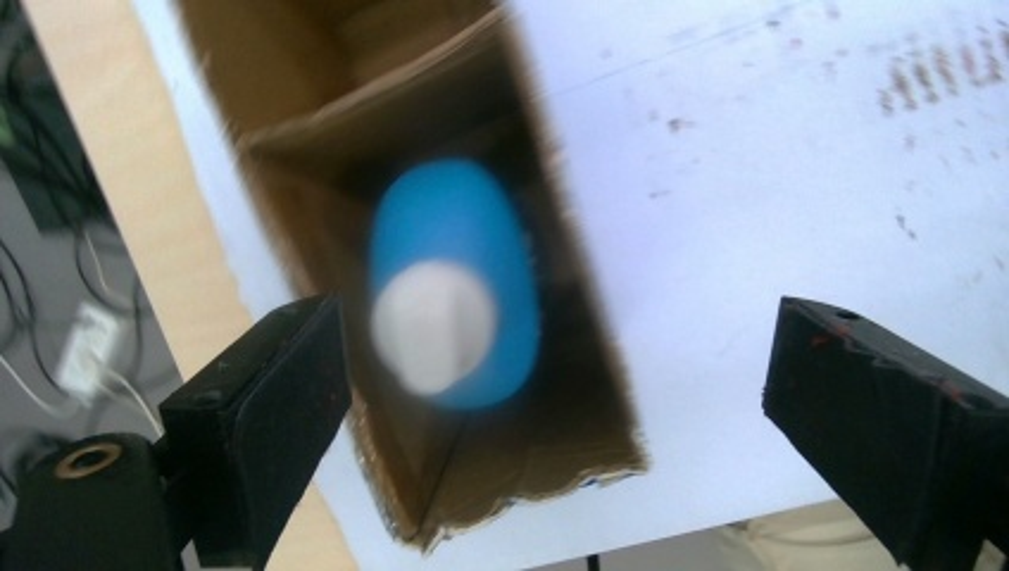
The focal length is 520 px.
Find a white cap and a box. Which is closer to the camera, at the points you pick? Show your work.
White cap: at (436, 310), depth: about 15.3 cm
Box: at (348, 53), depth: about 32.0 cm
Depths: 15.3 < 32.0
Closer to the camera: white cap
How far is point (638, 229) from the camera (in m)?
0.318
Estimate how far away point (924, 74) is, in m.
0.287
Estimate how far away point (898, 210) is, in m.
0.301
